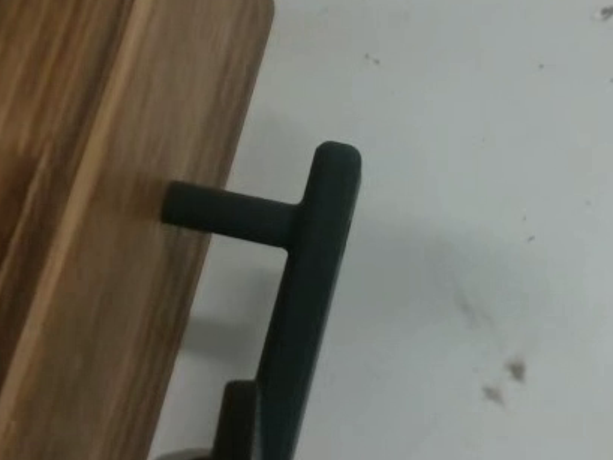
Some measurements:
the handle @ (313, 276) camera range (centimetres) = 26.1
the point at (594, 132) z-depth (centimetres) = 34.3
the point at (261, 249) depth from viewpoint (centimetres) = 34.1
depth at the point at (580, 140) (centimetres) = 34.2
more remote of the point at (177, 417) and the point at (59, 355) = point at (177, 417)
